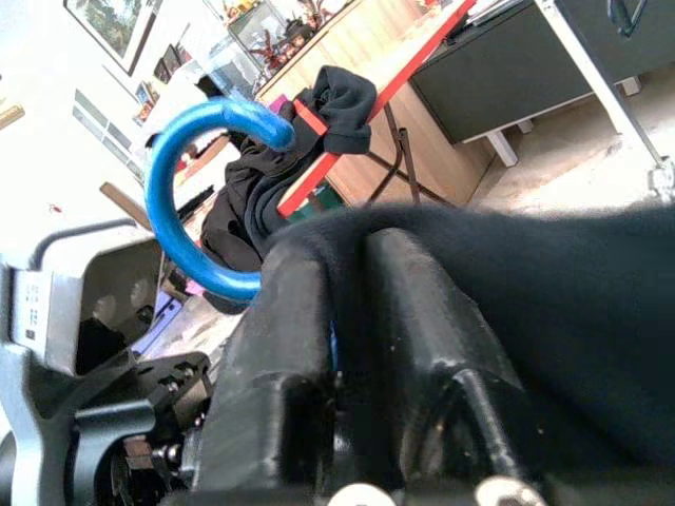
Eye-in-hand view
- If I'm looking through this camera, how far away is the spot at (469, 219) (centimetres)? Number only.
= 9.6
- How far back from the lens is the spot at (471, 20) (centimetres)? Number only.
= 134.4
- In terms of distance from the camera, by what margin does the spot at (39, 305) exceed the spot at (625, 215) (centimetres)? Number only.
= 2.2
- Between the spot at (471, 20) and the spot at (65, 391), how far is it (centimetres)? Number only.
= 152.5
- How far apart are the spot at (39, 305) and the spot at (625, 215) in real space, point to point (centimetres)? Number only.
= 15.2
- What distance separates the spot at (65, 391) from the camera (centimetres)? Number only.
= 13.1
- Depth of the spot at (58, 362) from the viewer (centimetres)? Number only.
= 12.0
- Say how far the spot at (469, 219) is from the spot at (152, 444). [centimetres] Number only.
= 11.1
